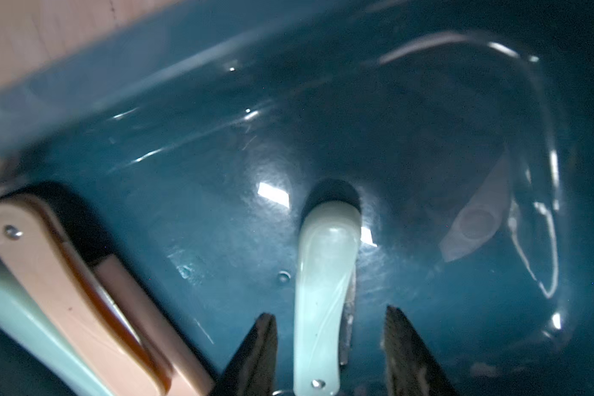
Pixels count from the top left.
Please estimate how far the pink knife at (75, 307) lies ahead of the gripper tips along its pointing axis. A rough figure will do. It's 10 millimeters.
Q: lateral offset of the pink knife at (75, 307) from the end effector's fingertips. A rough figure will do. It comes to 96 millimeters left.
In tool terms, how much left/right and up/down until the tool tip points at the storage box at (240, 63)? A rough figure will do. Slide 30 millimeters left and 75 millimeters up.
Compute the distance from the fingertips to the pale mint fruit knife at (324, 298). A rough figure will do. roughly 14 millimeters
Would a 10 millimeters advance of the TCP along its approach vector fall short of the storage box at (240, 63)? Yep.
